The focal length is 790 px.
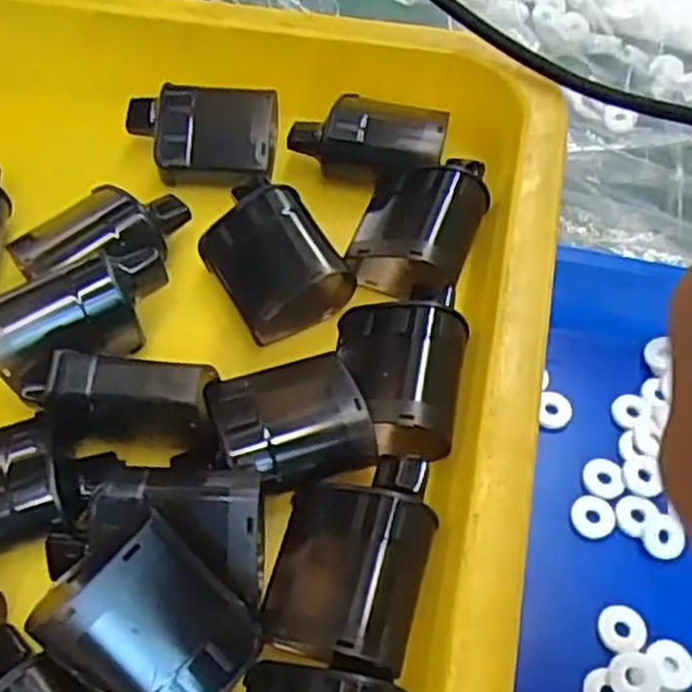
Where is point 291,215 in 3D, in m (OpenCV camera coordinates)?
(-0.017, -0.041, 0.252)

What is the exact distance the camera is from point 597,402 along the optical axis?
27.9 cm

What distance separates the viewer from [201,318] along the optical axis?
0.257 metres

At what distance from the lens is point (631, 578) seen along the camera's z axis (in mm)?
243

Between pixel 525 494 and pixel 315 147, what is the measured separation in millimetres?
151

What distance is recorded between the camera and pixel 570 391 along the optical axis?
281mm

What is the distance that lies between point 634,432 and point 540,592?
6.6 cm

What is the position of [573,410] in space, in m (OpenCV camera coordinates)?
(0.078, 0.022, 0.276)

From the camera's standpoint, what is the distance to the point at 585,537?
0.251 metres

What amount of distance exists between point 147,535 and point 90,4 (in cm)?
22.3

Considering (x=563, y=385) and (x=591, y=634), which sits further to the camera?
(x=563, y=385)

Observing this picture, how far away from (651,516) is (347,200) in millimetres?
149

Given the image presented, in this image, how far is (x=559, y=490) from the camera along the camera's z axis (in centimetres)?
26.0

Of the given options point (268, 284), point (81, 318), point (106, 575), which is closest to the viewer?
point (106, 575)

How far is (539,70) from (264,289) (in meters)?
0.123

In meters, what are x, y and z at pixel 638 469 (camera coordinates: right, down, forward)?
(0.095, 0.040, 0.261)

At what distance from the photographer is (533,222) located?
24.4cm

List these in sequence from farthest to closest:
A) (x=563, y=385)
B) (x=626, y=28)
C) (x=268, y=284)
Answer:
(x=626, y=28) > (x=563, y=385) > (x=268, y=284)

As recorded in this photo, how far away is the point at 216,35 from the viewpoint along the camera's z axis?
0.299 meters

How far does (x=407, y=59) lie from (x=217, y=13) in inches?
2.92

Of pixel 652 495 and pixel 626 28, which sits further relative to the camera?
pixel 626 28

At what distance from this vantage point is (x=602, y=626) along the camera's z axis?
235 mm

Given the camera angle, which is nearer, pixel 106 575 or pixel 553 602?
pixel 106 575
